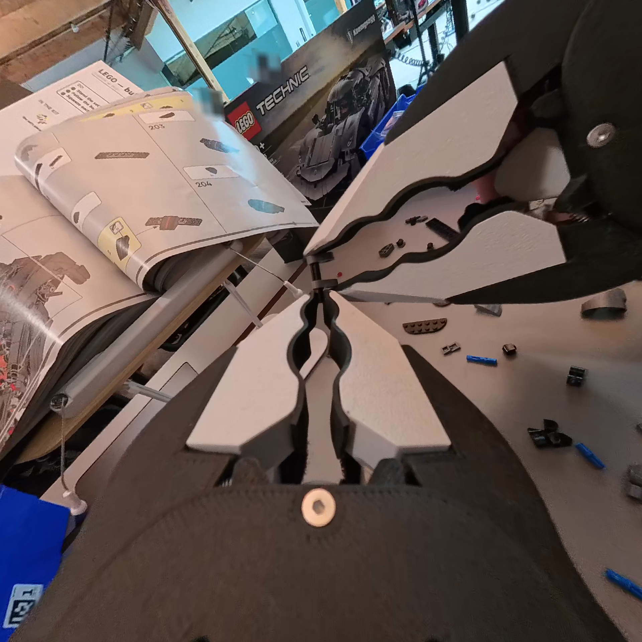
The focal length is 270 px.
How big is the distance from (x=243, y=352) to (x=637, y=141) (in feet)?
0.426

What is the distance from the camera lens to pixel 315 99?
45.4 centimetres

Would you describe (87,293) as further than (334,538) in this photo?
Yes

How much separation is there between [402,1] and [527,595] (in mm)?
3364

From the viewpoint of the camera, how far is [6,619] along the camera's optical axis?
0.908ft

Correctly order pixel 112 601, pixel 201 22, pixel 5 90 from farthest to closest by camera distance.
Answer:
pixel 201 22 → pixel 5 90 → pixel 112 601

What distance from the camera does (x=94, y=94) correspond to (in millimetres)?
314

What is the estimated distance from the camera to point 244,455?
0.205 ft

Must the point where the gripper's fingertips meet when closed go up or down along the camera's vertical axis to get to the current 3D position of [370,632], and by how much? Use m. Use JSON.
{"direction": "down", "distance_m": 0.058}

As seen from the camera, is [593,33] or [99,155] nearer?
[593,33]

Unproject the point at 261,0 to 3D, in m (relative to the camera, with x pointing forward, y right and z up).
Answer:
(4.980, -1.097, 5.919)

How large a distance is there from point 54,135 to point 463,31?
149.2 cm

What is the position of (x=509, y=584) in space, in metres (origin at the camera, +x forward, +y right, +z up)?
(0.041, 0.028, -0.040)

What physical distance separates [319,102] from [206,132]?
25.3cm

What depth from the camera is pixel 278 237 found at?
515 millimetres

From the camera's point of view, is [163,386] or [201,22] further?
[201,22]

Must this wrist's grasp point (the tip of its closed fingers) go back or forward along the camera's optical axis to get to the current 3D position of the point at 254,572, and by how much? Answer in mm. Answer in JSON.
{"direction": "back", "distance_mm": 110}

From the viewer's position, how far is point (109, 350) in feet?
0.738

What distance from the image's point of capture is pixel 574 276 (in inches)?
3.69

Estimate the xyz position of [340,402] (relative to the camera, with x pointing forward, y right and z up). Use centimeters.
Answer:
(7.4, 0.5, -2.2)

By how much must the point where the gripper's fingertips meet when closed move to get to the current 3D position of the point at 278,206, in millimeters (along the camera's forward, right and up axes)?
(154, -48, 114)

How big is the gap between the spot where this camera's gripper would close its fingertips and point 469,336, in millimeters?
194

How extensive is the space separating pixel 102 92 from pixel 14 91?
8.9 centimetres

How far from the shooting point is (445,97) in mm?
92

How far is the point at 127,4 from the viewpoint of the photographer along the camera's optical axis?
467.5cm

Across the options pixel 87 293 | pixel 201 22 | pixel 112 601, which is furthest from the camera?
pixel 201 22

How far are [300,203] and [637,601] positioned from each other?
40.3 cm
